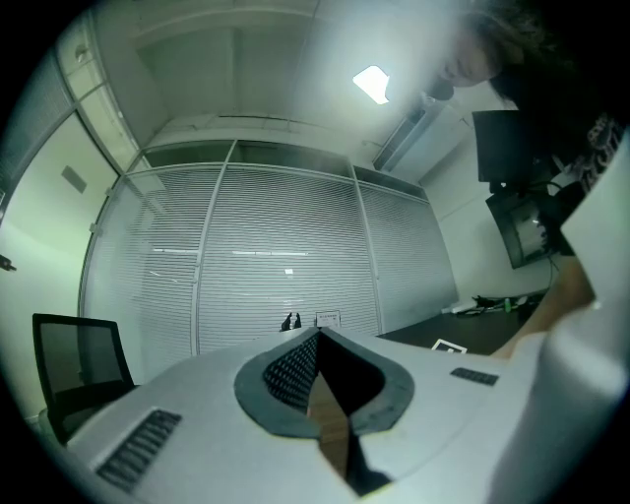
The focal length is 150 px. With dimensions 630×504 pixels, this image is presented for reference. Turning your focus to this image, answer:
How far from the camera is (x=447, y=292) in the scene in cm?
139.5

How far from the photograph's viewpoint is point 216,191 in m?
1.023

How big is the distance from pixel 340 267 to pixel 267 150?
1419 millimetres

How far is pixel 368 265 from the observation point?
1211mm

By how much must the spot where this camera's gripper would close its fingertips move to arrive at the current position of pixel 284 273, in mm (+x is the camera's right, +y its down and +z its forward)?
(-235, 86, 886)

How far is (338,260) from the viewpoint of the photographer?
1141 mm

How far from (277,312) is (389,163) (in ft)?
6.955

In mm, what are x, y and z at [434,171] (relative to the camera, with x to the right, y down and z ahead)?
(1766, -1234, 1748)

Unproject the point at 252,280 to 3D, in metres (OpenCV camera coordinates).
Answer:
(-0.430, 0.179, 0.919)

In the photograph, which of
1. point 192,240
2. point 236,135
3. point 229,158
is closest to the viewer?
point 192,240

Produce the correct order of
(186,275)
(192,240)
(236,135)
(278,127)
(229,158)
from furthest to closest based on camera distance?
(278,127)
(236,135)
(229,158)
(192,240)
(186,275)

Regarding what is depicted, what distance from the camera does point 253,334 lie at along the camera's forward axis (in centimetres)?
81.0

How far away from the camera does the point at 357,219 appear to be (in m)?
1.341

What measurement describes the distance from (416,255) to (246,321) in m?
1.657

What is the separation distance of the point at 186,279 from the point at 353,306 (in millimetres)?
1190

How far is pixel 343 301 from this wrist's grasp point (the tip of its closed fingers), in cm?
99.8

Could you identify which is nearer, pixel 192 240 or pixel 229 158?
pixel 192 240

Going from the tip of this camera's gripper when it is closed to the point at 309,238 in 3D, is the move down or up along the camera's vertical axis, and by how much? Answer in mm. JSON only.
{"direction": "up", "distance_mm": 162}

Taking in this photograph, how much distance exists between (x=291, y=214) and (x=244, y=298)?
720 millimetres

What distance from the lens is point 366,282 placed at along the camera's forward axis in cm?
115.3

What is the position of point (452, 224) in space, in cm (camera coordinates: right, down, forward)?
(176.8, -36.9, 155.1)

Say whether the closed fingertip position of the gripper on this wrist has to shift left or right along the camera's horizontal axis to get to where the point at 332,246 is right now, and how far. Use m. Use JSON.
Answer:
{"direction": "right", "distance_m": 0.103}

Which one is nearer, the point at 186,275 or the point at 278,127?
the point at 186,275

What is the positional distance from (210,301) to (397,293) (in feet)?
4.707

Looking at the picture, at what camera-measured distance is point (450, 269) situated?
5.044 ft

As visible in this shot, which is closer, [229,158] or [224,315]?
[224,315]

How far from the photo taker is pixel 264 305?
888 millimetres
